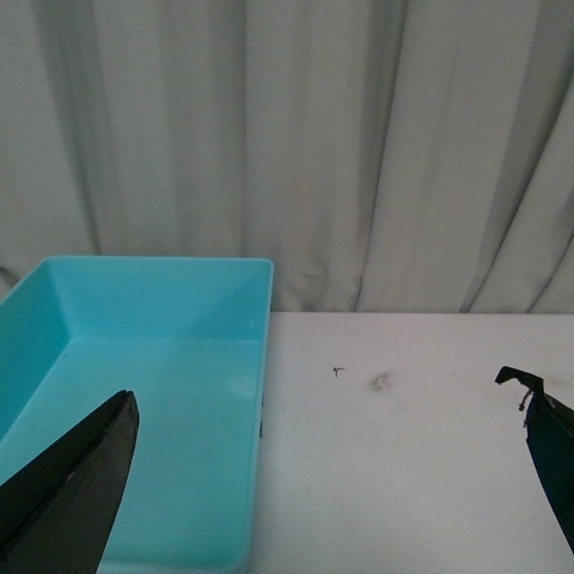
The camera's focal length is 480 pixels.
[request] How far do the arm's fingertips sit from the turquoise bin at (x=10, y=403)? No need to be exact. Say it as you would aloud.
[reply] Sixteen inches
